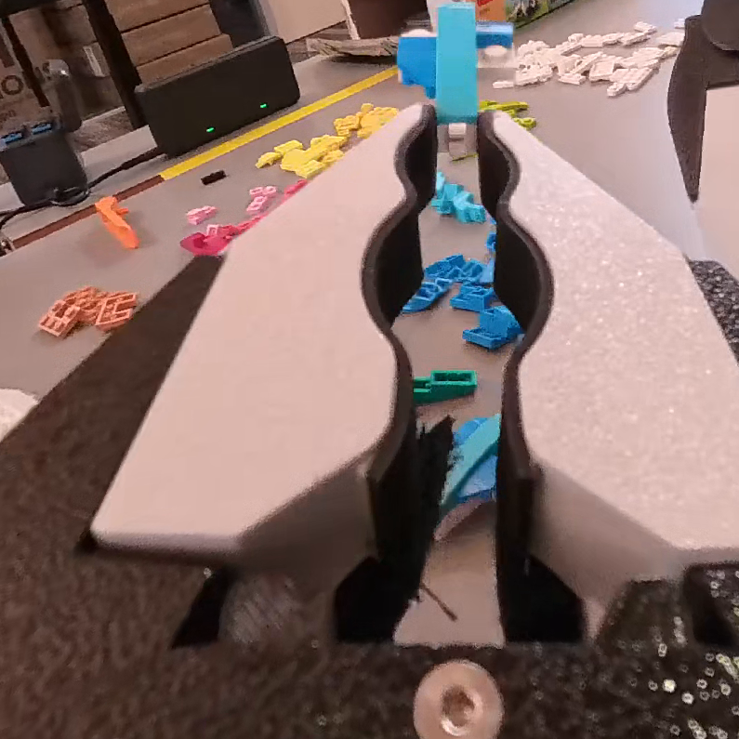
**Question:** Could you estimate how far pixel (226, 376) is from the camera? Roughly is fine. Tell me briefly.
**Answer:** Depth: 0.08 meters.

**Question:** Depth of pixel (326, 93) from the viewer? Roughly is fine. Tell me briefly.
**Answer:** It's about 0.62 meters away.

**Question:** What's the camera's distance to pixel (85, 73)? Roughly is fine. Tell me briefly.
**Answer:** Close to 3.83 meters.

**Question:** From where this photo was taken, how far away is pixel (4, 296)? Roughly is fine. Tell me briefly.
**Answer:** I'd say 0.45 meters.

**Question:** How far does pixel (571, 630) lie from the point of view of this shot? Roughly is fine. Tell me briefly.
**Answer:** It's roughly 0.19 meters from the lens.

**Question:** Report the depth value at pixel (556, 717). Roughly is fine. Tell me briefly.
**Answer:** Around 0.06 meters.

